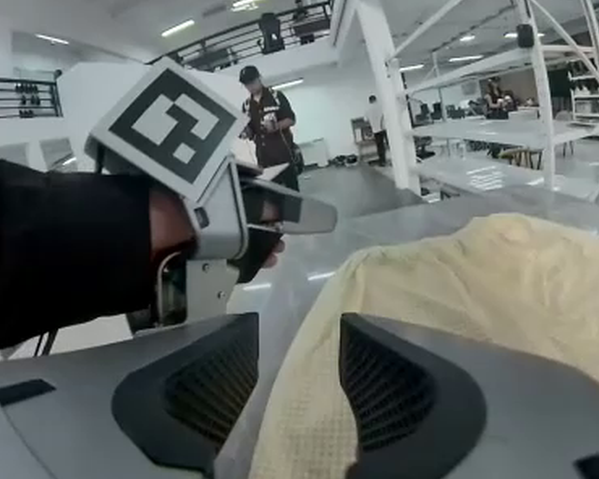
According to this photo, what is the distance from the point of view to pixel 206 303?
0.155m

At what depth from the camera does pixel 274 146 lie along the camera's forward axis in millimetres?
2026

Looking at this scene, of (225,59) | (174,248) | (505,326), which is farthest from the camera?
(225,59)

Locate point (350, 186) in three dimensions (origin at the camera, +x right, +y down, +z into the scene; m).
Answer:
(0.783, -0.790, 3.621)

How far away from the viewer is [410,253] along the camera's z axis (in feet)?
1.173

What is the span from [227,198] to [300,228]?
7.1 centimetres

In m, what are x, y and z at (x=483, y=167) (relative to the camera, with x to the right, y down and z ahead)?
(1.669, -0.590, 1.835)

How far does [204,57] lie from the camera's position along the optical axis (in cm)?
429.1

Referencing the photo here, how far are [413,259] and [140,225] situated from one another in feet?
1.110

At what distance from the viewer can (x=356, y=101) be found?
5.235 meters

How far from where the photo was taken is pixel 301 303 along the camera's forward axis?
1.195 ft

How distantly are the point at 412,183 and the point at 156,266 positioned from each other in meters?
3.090

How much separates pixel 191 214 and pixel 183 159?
0.096 feet

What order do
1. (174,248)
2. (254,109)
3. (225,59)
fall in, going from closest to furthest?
(174,248) → (254,109) → (225,59)

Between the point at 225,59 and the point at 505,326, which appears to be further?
the point at 225,59

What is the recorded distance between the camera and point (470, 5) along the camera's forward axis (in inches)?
35.22

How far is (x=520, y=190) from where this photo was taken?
450 mm

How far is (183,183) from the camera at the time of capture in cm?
11.5

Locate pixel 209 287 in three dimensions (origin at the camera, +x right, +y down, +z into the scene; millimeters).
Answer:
(-58, 32, 156)

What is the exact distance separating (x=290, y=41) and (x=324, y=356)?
19.466 feet

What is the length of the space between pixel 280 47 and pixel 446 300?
5.742 m

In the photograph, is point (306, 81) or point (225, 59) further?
point (306, 81)

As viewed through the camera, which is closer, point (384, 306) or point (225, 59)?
point (384, 306)
